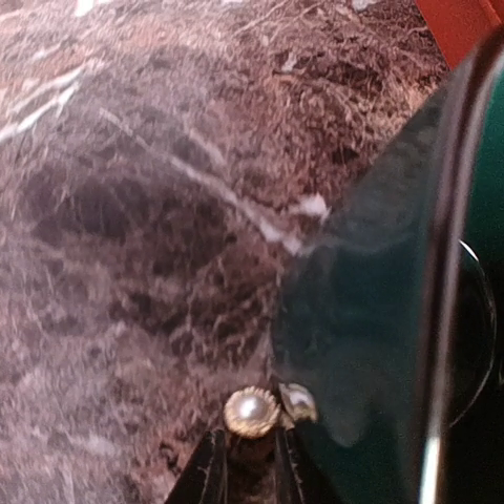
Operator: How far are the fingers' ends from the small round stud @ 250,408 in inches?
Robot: 0.4 inches.
